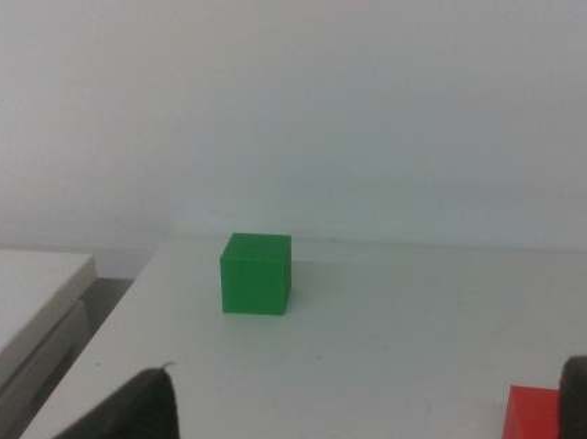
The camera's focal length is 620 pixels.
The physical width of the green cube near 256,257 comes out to 5.6 cm.
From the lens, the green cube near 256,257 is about 50.2 cm away.
